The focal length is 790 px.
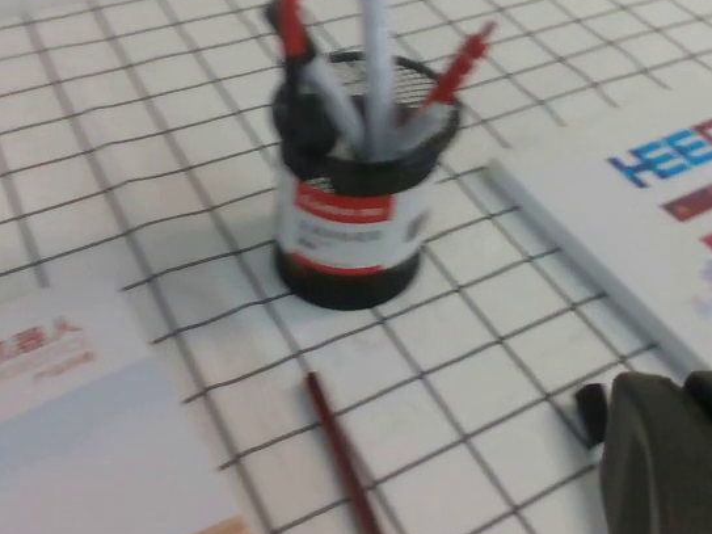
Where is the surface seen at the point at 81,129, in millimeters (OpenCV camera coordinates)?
(-173, -87, 508)

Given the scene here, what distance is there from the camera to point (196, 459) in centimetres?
30.0

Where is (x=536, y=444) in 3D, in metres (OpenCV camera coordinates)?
(0.083, 0.082, 0.365)

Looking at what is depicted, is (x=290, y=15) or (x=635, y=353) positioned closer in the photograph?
(x=290, y=15)

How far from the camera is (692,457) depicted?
8.6 cm

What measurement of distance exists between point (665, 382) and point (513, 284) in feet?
1.076

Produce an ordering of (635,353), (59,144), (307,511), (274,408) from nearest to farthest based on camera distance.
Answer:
(307,511) < (274,408) < (635,353) < (59,144)

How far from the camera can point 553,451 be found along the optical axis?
36.3cm

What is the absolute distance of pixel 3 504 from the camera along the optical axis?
11.20 inches

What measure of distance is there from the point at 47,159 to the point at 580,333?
1.075 ft

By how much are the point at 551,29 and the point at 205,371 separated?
15.87 inches

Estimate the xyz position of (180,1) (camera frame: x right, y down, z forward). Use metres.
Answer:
(-0.136, -0.206, 0.622)

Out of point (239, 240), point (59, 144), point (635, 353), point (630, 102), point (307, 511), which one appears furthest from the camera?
point (630, 102)

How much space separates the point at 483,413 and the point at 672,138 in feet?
0.831

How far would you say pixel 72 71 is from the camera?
1.807 ft

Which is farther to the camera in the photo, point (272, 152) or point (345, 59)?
point (272, 152)

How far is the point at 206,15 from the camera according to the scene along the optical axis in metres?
0.612

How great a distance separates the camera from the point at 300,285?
412 mm

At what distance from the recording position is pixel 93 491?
0.289m

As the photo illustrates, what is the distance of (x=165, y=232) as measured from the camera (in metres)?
0.449

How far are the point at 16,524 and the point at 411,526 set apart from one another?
0.153 metres

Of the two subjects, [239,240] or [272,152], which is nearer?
[239,240]
